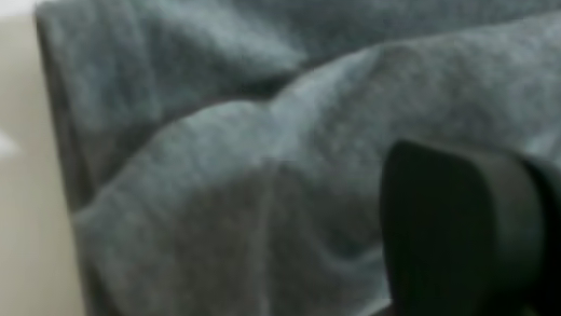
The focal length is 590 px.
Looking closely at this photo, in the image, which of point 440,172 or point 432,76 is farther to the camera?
point 432,76

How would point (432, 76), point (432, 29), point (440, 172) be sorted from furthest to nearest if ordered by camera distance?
1. point (432, 29)
2. point (432, 76)
3. point (440, 172)

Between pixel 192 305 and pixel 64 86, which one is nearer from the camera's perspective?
pixel 192 305

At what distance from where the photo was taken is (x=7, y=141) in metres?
0.134

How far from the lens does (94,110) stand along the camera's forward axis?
140 millimetres

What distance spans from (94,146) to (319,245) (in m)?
0.061

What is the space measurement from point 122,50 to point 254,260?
0.218ft

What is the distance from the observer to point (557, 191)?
0.076 meters

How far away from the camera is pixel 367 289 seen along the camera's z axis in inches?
4.45

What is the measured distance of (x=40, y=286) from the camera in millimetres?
130

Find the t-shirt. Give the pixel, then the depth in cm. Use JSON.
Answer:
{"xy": [400, 86], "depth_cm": 12.4}

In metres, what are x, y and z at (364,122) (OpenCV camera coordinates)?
(0.016, -0.007, 0.122)

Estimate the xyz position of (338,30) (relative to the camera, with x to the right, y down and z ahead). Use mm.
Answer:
(14, -32, 158)

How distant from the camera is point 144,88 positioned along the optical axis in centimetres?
14.3

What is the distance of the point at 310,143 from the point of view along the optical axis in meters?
0.118

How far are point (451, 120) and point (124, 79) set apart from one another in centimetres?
7.5

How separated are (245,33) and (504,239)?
0.095 m

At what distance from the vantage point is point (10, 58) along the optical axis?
0.138 metres
